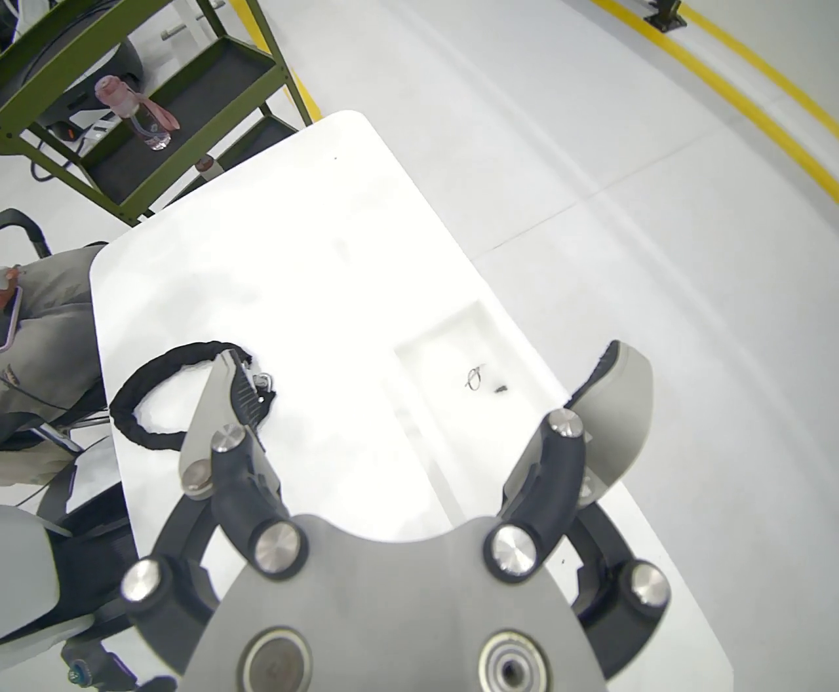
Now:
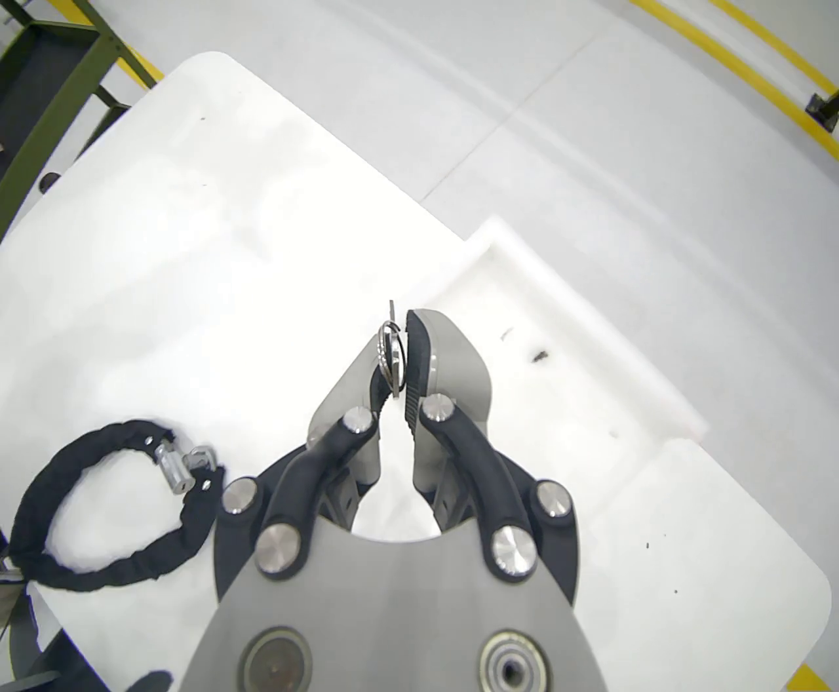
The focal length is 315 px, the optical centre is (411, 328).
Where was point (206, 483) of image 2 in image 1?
[261, 399]
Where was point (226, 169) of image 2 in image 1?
[341, 197]
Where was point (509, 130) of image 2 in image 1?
[588, 207]
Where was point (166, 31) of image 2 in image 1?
[326, 65]
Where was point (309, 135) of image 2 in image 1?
[403, 187]
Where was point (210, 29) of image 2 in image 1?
[360, 72]
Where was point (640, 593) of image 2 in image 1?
hidden
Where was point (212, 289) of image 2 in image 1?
[307, 273]
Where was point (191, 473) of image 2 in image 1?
[256, 387]
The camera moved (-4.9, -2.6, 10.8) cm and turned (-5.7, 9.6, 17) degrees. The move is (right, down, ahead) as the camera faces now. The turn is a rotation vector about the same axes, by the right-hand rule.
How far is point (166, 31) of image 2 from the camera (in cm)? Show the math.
In image 1: (326, 65)
Lens distortion: too large to triangulate
Depth ~ 119.0 cm
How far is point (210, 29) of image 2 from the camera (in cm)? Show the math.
In image 1: (360, 72)
Lens distortion: too large to triangulate
Depth ~ 118.1 cm
